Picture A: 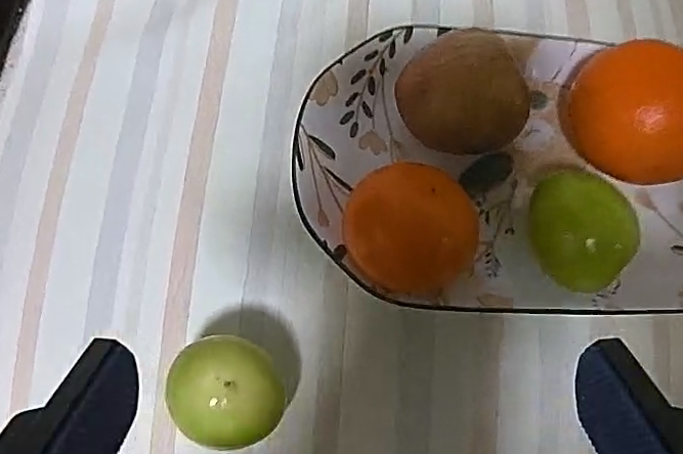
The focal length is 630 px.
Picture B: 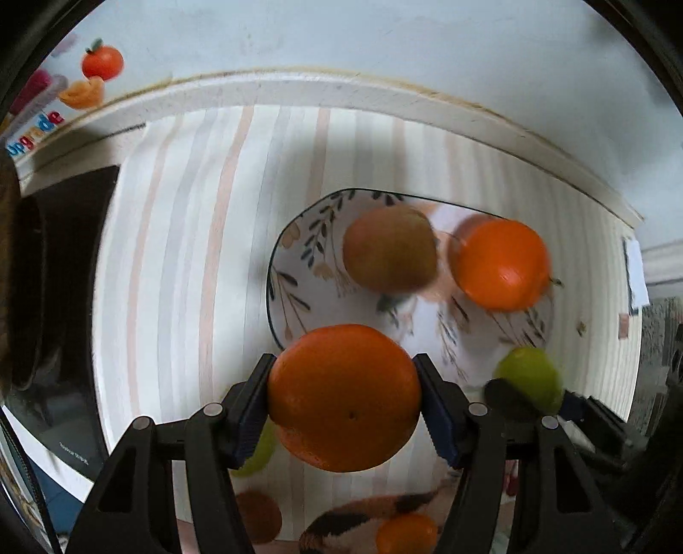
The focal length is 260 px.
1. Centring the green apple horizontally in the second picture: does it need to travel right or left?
left
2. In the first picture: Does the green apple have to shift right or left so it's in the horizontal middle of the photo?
right
